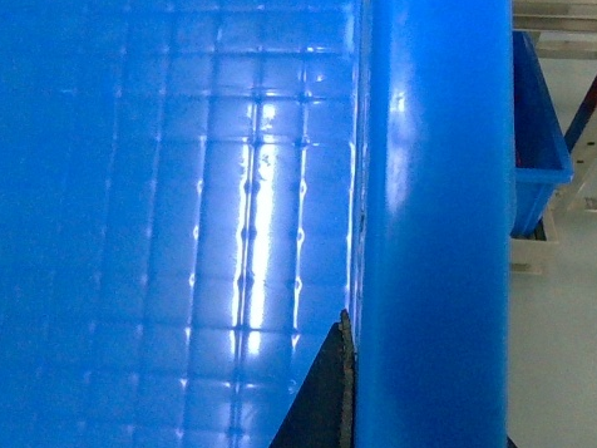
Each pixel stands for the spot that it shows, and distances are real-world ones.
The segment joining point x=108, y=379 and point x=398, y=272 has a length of 19 centimeters.
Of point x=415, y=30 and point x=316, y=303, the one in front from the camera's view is point x=415, y=30.
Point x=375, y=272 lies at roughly 6 centimeters from the camera.
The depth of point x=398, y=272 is 6 centimeters.
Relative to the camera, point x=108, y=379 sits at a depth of 22 centimeters.
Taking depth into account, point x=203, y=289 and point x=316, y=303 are 5 centimeters apart.
